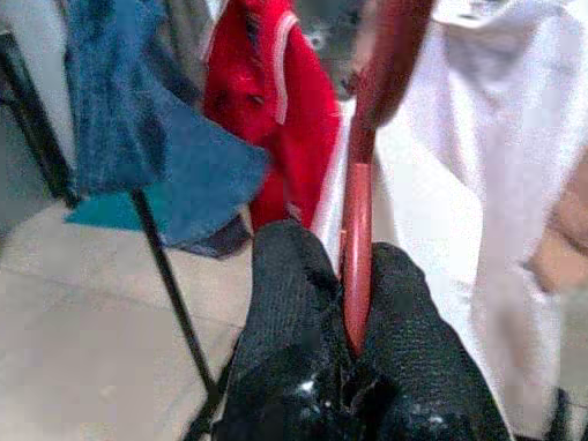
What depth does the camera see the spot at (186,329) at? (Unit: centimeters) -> 89.0 centimeters.
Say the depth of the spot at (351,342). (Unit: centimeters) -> 6.7 centimeters.
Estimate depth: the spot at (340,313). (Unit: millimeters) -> 69 millimeters.
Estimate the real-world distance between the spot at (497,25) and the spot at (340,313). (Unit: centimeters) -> 35.3 centimeters.
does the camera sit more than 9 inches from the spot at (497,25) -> Yes.
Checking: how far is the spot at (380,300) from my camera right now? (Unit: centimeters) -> 7.1 centimeters.
